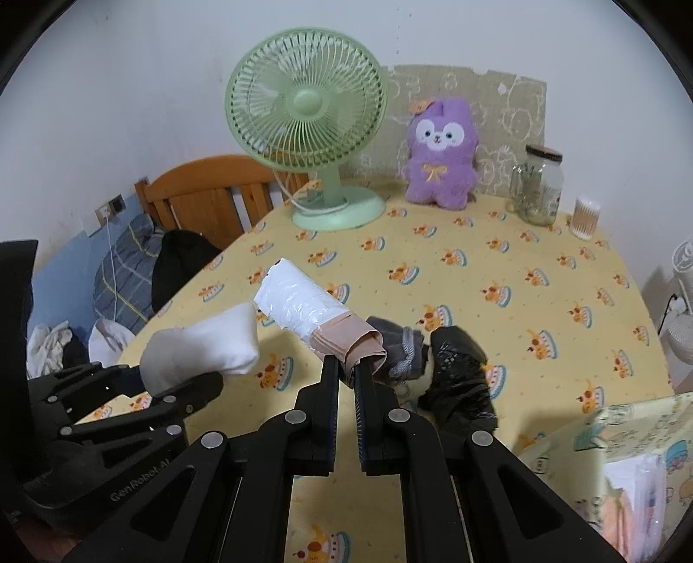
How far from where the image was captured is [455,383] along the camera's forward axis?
0.567 ft

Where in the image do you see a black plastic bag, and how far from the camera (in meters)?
[458,372], 0.174 meters

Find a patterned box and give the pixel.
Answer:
(614, 467)

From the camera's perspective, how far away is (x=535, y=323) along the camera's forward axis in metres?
0.228

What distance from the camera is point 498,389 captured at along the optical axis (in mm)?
187

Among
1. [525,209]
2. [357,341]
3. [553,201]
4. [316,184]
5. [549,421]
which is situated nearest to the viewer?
[357,341]

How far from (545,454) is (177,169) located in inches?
44.45

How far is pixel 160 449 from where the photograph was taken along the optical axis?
6.9 cm

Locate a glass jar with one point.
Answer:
(537, 186)

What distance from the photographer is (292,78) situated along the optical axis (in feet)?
0.789

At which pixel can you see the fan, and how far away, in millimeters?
[305,115], 269 millimeters

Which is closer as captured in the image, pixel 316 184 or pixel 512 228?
pixel 512 228

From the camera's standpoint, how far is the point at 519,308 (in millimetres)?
249

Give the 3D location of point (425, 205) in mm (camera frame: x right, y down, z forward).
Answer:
(152, -169, 462)

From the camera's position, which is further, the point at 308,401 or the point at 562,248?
the point at 562,248

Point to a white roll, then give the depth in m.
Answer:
(299, 303), 0.141 m

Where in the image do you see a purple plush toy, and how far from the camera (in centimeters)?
[441,160], 39.4 centimeters

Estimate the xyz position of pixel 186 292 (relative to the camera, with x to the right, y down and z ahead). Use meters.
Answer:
(-0.237, -0.006, 0.350)

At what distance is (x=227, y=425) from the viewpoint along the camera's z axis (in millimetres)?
195

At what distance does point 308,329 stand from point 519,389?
18.5cm

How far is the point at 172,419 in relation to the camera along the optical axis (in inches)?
3.81

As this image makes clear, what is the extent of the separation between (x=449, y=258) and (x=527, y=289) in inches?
4.40

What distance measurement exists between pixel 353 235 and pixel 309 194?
0.148m
